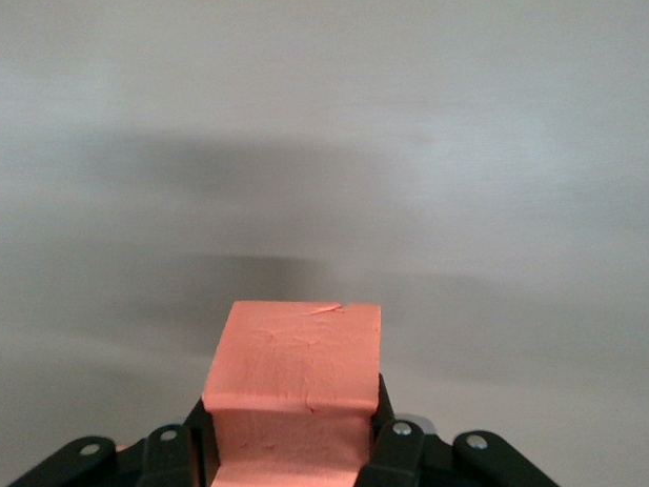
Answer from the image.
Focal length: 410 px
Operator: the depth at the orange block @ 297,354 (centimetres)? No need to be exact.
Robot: 15 cm
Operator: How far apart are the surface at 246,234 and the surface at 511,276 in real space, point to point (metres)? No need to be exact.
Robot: 0.18 m
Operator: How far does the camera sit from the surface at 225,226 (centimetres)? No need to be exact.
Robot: 27 cm
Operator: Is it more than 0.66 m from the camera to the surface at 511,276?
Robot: nope
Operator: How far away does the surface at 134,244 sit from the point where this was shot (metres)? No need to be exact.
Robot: 0.27 m
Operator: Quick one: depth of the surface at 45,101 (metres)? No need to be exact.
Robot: 0.26 m
